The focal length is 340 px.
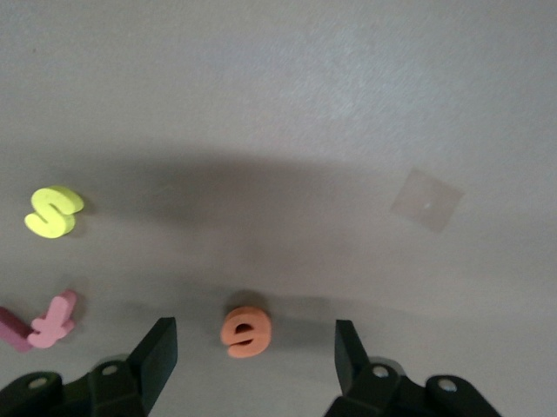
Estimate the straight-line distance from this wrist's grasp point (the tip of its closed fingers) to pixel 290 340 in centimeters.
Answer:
2.8

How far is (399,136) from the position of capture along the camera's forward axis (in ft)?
0.53

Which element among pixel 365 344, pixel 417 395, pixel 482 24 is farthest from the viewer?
pixel 365 344

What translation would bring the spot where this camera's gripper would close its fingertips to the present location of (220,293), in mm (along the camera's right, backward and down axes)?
(-21, -13, -16)

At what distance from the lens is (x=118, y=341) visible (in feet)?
0.60

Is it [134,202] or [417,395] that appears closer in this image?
[417,395]

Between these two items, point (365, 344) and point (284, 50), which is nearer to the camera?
point (284, 50)

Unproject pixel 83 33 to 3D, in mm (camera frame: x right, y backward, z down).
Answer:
(-88, -149, -79)

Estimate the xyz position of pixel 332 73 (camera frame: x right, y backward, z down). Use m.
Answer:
(0.024, -0.154, -0.063)

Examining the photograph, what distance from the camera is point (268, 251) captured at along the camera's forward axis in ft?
0.56

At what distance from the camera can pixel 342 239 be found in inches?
6.73

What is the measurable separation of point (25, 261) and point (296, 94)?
0.16 metres

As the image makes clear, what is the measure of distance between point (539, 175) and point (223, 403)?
207mm

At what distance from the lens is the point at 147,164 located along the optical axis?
162mm

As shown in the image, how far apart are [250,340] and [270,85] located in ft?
0.42

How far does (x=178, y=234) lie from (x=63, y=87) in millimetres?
86

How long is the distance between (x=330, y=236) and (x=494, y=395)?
0.451ft

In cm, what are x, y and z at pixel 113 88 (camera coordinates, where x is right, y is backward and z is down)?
(-7.7, -15.4, -5.6)

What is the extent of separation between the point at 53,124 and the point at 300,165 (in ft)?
0.39

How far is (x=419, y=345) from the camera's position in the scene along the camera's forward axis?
18.4cm

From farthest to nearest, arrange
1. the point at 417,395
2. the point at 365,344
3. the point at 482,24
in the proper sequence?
the point at 365,344, the point at 482,24, the point at 417,395

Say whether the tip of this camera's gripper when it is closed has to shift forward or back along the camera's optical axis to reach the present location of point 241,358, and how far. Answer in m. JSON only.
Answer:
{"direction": "forward", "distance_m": 0.021}

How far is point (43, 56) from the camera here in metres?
0.15

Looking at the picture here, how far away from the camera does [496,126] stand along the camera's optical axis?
16.0 centimetres

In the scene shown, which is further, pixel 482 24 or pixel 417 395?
pixel 482 24

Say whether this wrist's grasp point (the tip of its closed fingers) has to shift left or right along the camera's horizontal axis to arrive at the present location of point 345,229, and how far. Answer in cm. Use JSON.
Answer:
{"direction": "right", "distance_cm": 4.3}

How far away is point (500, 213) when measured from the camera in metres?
0.17
